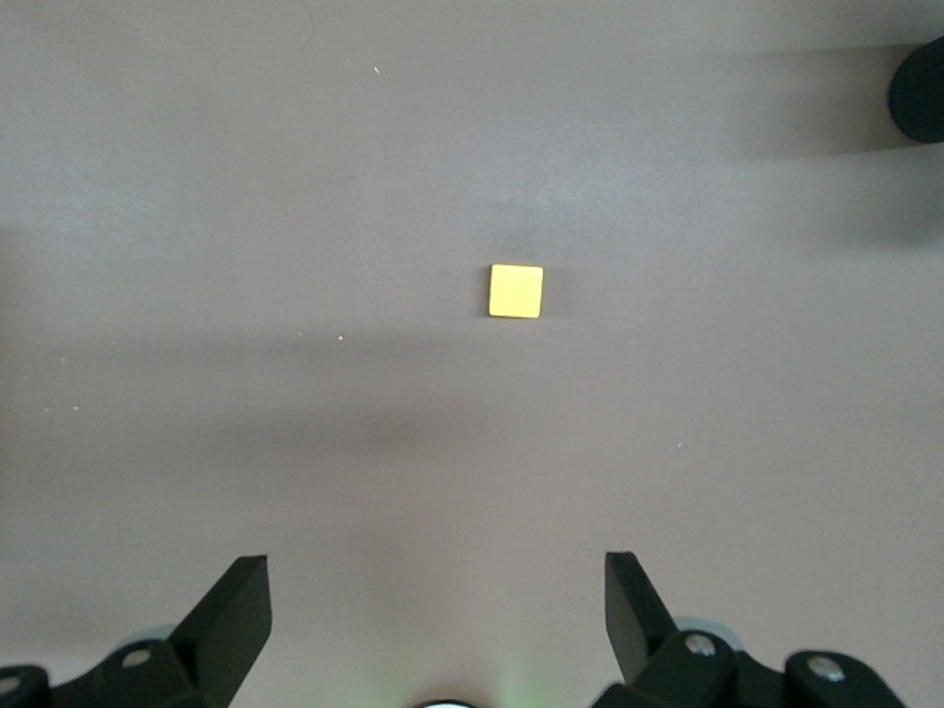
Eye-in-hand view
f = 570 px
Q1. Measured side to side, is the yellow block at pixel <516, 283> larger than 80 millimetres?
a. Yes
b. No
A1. b

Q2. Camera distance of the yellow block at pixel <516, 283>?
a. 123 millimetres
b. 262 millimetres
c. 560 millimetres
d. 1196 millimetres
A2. c

